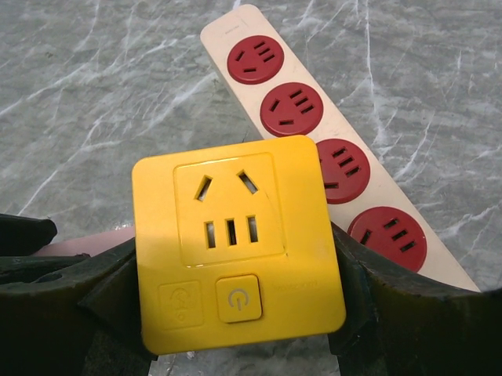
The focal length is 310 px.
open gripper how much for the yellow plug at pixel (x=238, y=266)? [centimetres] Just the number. 5.7
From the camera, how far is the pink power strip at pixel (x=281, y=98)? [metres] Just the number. 0.182
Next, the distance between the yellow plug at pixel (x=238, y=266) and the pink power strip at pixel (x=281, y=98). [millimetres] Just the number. 121
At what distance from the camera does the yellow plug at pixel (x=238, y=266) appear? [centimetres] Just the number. 8.9
